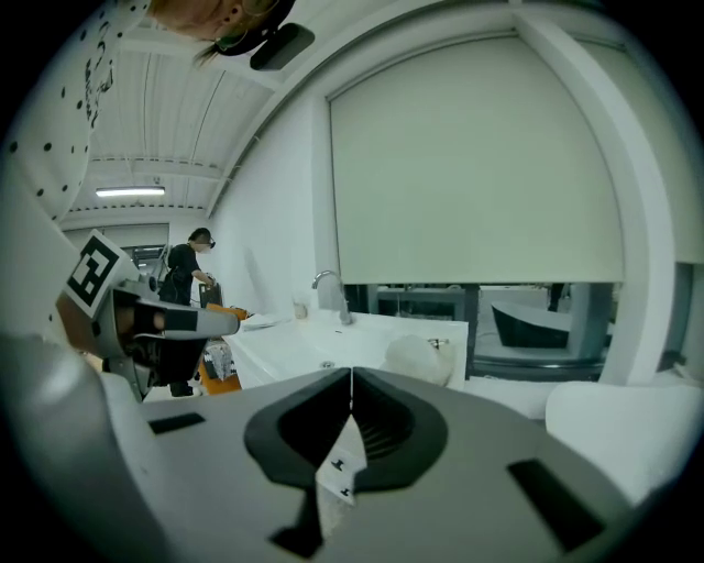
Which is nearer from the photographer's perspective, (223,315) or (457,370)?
(223,315)

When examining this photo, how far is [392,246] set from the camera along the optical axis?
83.7 centimetres

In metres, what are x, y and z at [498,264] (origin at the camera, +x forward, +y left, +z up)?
(0.547, -0.597, 0.063)

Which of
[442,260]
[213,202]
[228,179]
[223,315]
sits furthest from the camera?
[213,202]

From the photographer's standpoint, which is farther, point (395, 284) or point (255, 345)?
point (395, 284)

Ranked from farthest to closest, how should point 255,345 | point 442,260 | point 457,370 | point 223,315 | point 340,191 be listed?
point 340,191
point 442,260
point 255,345
point 457,370
point 223,315

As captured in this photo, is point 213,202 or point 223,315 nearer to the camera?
point 223,315

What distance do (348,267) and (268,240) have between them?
759 millimetres

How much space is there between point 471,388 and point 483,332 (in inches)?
28.21

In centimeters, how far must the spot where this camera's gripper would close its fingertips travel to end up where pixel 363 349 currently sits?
51.5

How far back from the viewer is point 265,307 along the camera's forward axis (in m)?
1.412

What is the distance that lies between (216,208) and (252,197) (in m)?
2.447

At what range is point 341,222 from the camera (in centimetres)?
102.4

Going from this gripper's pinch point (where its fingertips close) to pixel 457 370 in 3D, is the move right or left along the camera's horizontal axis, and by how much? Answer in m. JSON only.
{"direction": "right", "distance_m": 0.247}

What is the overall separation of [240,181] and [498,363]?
311.1cm

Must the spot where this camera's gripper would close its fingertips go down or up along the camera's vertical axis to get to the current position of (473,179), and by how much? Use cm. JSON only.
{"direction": "up", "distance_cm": 49.0}

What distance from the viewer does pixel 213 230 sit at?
2.925 metres

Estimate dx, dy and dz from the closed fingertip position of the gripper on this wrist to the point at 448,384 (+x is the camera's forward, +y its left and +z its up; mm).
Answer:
(174, -204, -165)

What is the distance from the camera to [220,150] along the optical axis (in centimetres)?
156.1

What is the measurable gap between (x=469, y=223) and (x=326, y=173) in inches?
36.43

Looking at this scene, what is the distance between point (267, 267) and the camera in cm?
131.1

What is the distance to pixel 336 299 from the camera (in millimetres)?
1068

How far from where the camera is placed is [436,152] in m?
0.631

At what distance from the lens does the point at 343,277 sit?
1.056 meters

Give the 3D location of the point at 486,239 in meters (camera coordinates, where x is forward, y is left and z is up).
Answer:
(0.566, -0.554, 0.169)

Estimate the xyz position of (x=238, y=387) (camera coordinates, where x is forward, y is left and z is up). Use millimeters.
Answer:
(916, 829, -777)

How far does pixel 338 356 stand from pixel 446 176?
0.921 meters
